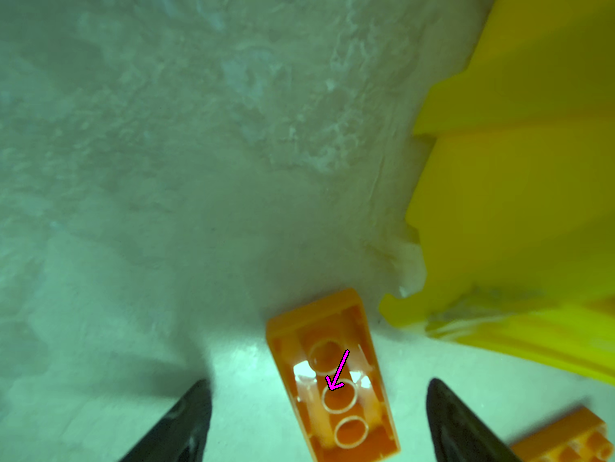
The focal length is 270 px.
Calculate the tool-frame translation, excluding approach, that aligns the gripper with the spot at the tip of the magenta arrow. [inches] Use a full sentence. The lateral and vertical move bringing the gripper in line with the spot at the tip of the magenta arrow is 0.2 in to the right and 0.0 in up.
